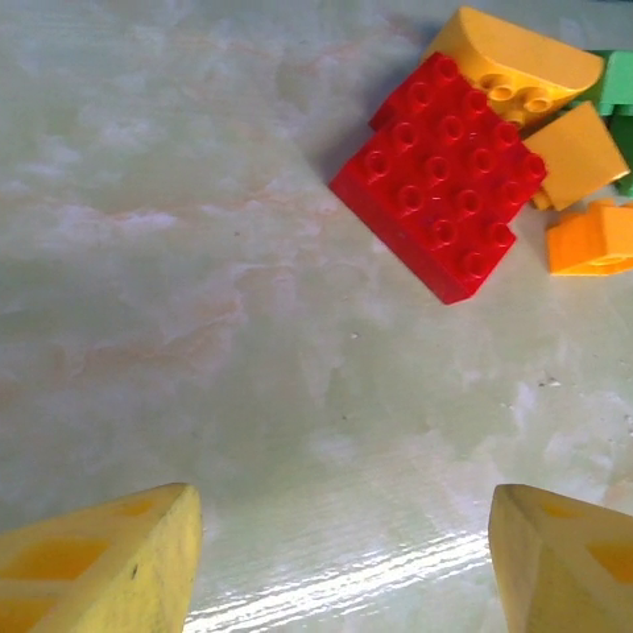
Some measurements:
camera range to the small orange plastic brick @ (604, 240): 189 mm.
depth reading for the red lego @ (446, 172): 180 mm.
width of the red lego @ (446, 172): 68 mm.
point-to-point distance the small orange plastic brick @ (604, 240)–the red lego @ (446, 172): 65 mm.
